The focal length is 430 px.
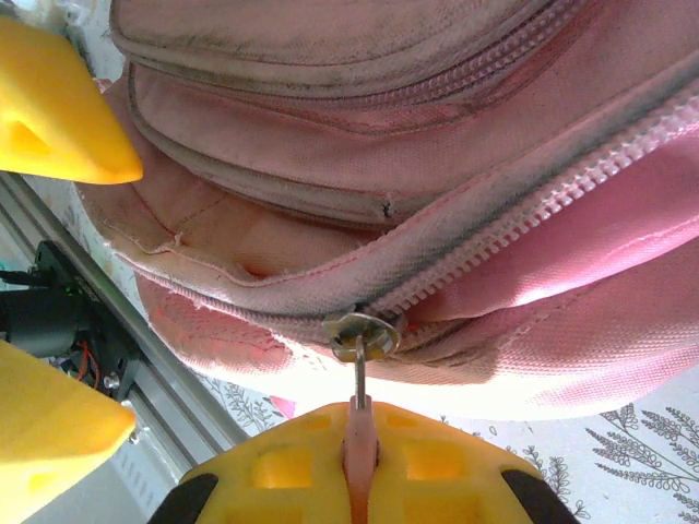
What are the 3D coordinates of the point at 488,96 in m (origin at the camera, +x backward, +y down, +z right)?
(-0.087, -0.034, 0.028)

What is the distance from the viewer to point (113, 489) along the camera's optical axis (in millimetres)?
382

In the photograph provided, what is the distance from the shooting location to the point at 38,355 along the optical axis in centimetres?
35.6

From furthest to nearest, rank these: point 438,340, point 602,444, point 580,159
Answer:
1. point 602,444
2. point 438,340
3. point 580,159

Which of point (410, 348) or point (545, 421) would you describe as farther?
point (545, 421)

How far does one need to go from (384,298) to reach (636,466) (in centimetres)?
15.2

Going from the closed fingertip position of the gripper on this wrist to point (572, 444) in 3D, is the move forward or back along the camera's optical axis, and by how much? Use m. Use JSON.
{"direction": "forward", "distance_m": 0.081}

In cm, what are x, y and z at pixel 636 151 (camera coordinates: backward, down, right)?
(-6.1, -1.6, 4.1)

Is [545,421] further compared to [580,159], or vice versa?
[545,421]

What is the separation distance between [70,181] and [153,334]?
0.195 m

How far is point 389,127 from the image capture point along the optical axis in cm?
9.7

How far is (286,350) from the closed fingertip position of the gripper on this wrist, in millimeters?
24

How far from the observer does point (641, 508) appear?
0.161 m

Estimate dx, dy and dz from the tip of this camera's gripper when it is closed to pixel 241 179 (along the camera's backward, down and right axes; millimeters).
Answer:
(-17, -57, -30)

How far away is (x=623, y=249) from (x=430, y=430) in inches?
1.81

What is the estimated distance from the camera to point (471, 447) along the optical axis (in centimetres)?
7.0

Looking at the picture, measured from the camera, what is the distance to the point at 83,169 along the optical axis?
0.258ft

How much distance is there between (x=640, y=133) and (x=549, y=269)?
2.5cm

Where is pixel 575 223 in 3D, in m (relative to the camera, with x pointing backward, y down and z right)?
(-0.073, -0.007, 0.038)

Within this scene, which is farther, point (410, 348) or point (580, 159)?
point (410, 348)

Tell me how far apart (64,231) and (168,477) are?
26.4 centimetres

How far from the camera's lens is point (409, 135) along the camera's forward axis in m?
0.095

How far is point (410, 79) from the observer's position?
9.1 cm

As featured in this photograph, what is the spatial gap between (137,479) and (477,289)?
15.45 inches

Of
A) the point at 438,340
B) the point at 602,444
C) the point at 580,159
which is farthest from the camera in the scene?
the point at 602,444

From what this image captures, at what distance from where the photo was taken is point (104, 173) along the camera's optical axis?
0.080m

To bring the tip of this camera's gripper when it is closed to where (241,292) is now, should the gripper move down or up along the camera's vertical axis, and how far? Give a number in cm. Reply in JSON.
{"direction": "up", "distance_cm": 2.9}
